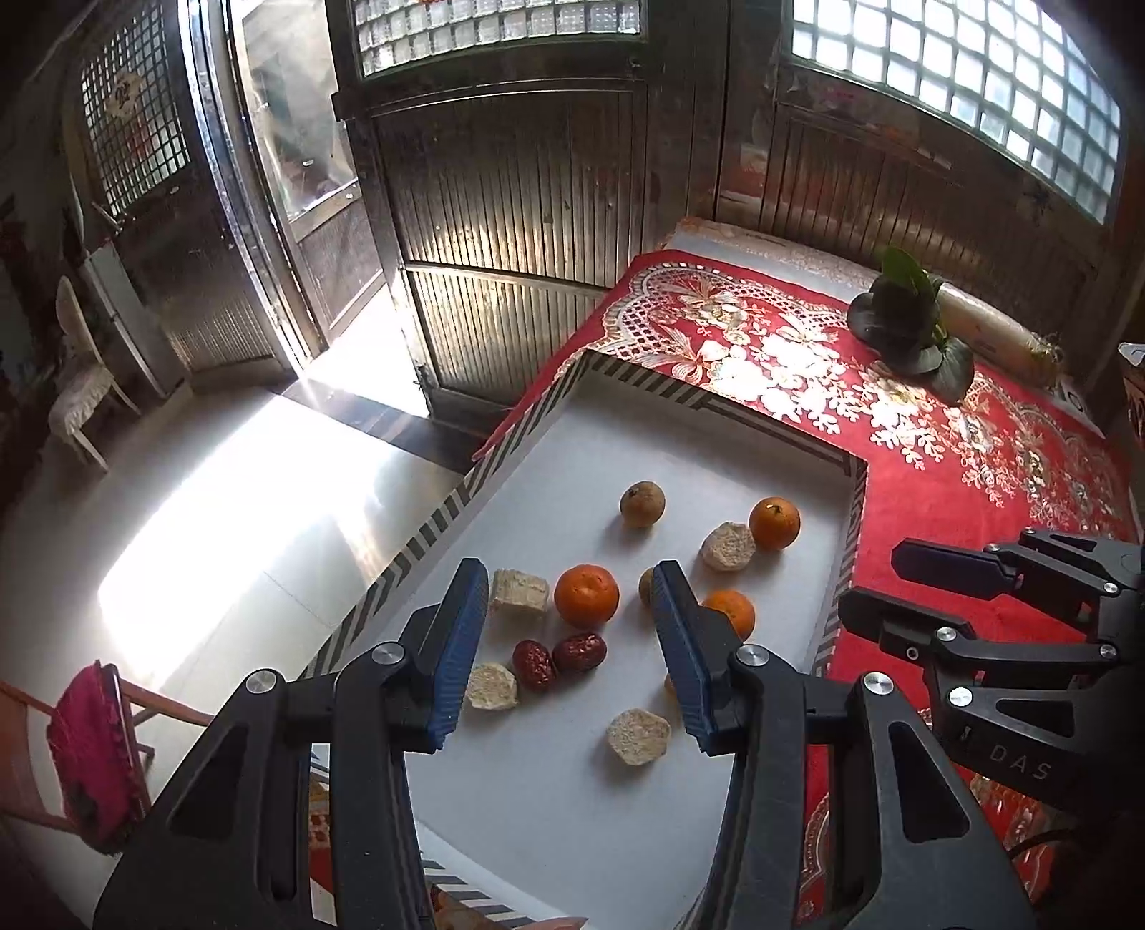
Which way does the red date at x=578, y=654 slide in the picture if it's pulled toward the dark leafy plant, right or left?
Answer:
right
If the wrist rolled 180 degrees so the camera is upside down, would the biggest orange at x=586, y=595 show up to the left or right of the dark leafy plant?
Answer:
right
Suppose the dark leafy plant and the biggest orange at x=586, y=595 were aligned directly in front of the lens, one behind the other. Which would hide the other, the dark leafy plant or the biggest orange at x=586, y=595?
Answer:
the biggest orange
At a constant speed, which of the dark leafy plant or the biggest orange at x=586, y=595 would the camera reach sooner if heading straight for it?
Answer:
the biggest orange
If this image loads line by line from the bottom up, which of the dark leafy plant or the biggest orange at x=586, y=595 appears on screen first?
Answer:
the biggest orange
